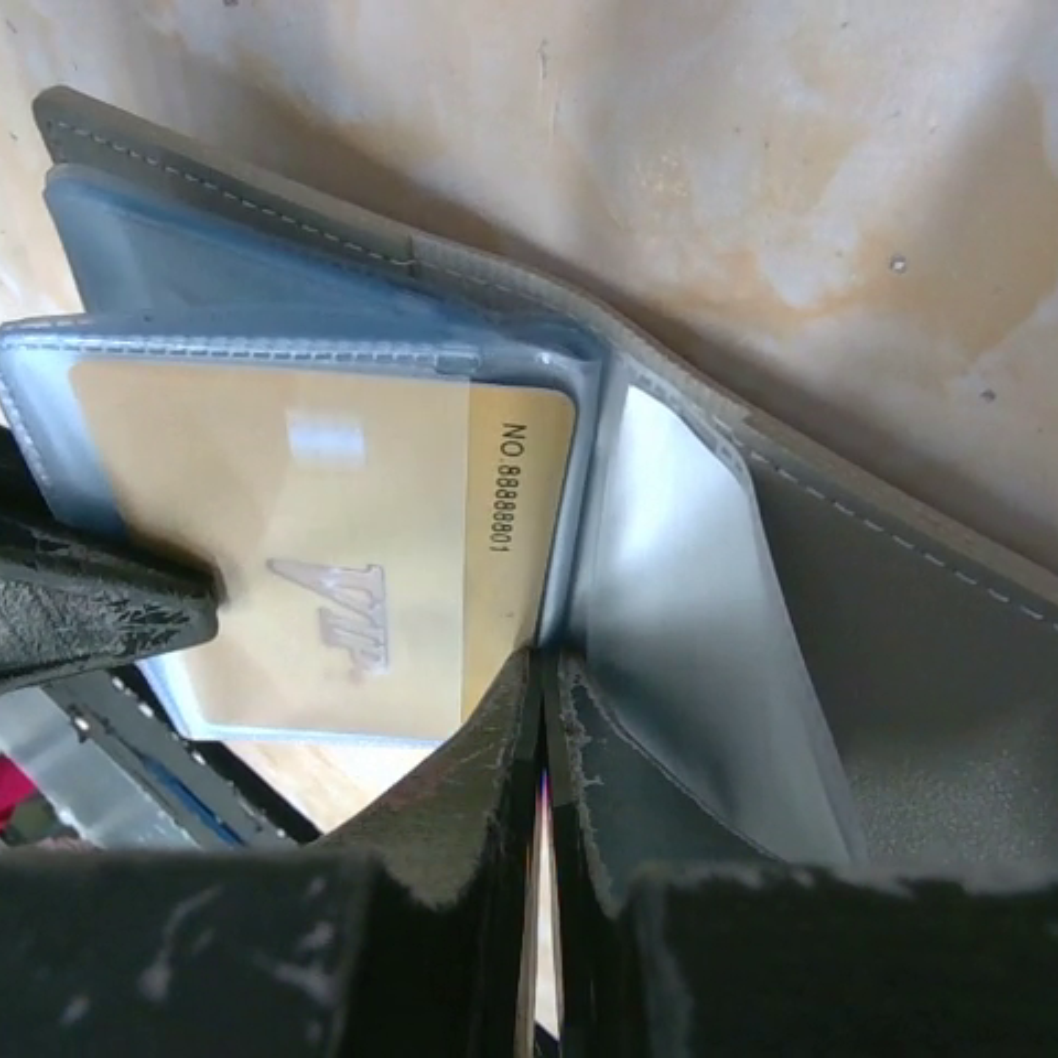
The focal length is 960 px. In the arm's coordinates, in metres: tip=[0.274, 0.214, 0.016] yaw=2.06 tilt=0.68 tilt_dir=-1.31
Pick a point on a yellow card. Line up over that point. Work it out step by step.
Yellow card: pixel (300, 554)
Going straight down, the gripper lands at: (558, 655)
Offset right in the image ≈ -0.023 m
Offset up in the image ≈ 0.028 m
Image right, in the arm's axes = (cos(yaw), sin(yaw)) = (cos(2.06), sin(2.06)) = (-0.470, 0.883)
Image up, in the arm's axes = (-sin(yaw), cos(yaw)) = (-0.883, -0.470)
Move = offset right × image right + offset up × image up = -0.023 × (-0.470, 0.883) + 0.028 × (-0.883, -0.470) = (-0.014, -0.033) m
Target = tip + move = (0.274, 0.214) + (-0.014, -0.033) = (0.260, 0.181) m
Length of the move = √((-0.014)² + (-0.033)²) = 0.036 m
Lined up before the move (within 0.02 m)? 0.036 ≥ 0.02, so no
